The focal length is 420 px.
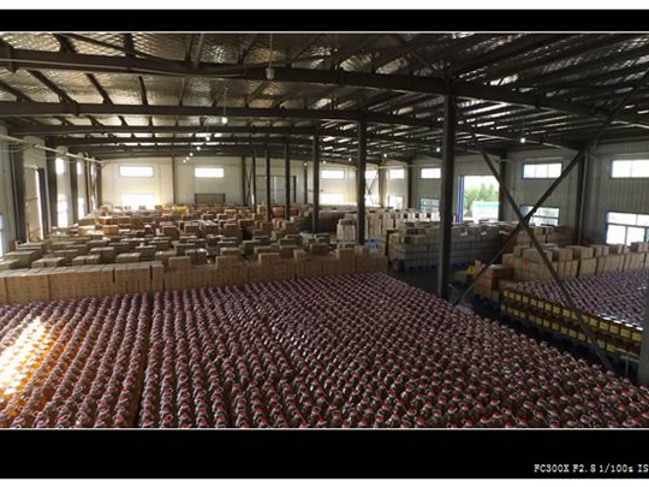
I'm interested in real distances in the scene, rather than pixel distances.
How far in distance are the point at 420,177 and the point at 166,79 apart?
2200 centimetres

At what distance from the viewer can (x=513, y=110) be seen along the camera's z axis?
12.8 m

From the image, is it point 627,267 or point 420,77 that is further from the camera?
point 627,267

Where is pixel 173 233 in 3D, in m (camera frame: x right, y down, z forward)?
(-5.58, -0.36, 15.87)

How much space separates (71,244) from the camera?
35.8 ft

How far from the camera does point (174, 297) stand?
24.7ft

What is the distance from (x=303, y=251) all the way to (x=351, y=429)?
23.7 ft

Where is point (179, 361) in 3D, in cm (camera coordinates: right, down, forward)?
(-157, 128, 464)

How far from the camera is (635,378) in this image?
7314 mm

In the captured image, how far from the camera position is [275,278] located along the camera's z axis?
915cm

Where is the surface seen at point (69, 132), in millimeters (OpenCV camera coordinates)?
(-8543, -3701, 14419)

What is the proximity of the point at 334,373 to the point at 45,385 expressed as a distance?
2677 millimetres

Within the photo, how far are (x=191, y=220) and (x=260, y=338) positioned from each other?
1626 centimetres

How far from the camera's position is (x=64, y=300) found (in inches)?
279

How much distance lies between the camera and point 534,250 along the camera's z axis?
433 inches

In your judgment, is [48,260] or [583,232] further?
[583,232]

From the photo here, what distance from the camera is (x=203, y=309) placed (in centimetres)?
676

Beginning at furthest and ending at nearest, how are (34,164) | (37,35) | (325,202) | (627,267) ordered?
(325,202), (34,164), (627,267), (37,35)

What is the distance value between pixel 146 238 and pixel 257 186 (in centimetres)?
2054

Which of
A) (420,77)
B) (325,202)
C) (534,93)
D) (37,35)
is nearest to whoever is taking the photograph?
(37,35)

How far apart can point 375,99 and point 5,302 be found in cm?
955

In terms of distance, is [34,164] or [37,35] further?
[34,164]

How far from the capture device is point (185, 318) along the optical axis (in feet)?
21.0
